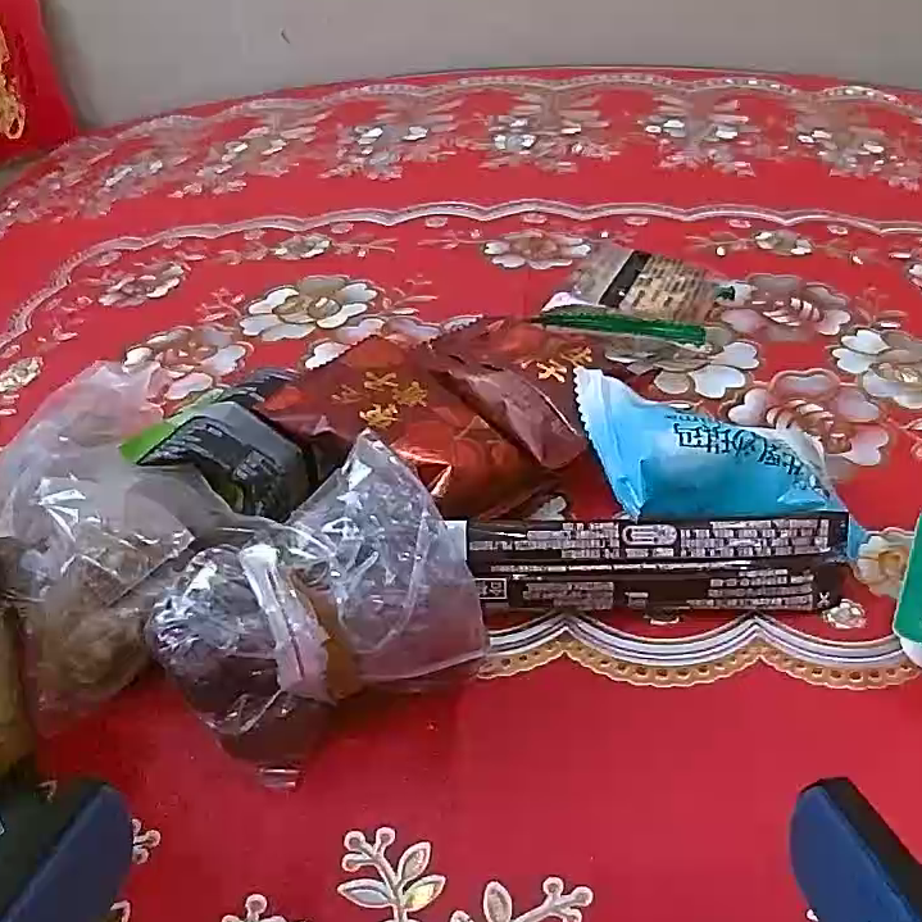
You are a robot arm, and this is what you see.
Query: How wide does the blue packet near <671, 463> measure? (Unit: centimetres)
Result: 2.7 cm
